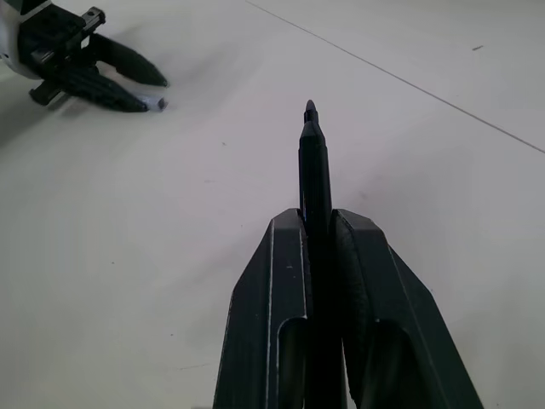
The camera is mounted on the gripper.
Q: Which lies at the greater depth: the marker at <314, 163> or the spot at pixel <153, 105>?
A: the spot at pixel <153, 105>
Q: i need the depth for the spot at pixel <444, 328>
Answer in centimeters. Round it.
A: 6 cm
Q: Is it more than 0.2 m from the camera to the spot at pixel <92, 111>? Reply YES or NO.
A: YES
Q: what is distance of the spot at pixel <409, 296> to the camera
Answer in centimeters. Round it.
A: 6 cm
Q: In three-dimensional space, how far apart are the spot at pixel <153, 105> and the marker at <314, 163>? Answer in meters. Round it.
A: 0.22 m
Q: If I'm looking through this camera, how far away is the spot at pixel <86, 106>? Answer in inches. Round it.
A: 12 in
